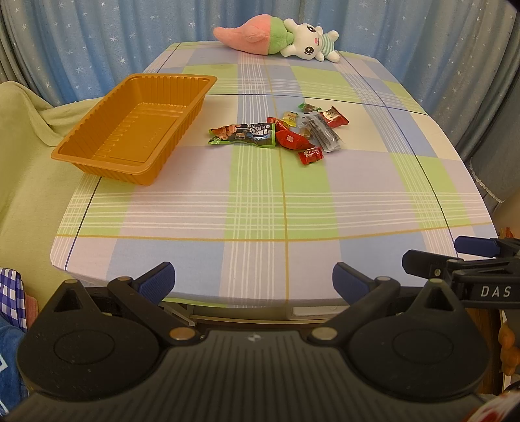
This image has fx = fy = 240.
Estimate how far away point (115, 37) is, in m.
0.683
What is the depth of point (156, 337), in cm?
5.9
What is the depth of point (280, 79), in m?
0.544
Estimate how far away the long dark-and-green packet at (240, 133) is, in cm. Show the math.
Physical span: about 10.8 cm
Opposite edges: (209, 132), (274, 135)
Span in the image = sqrt((274 - 209)^2 + (135 - 132)^2) = 65 px
Depth = focal length * physical span / span in the image = 240 * 10.8 / 65 = 39.9 cm
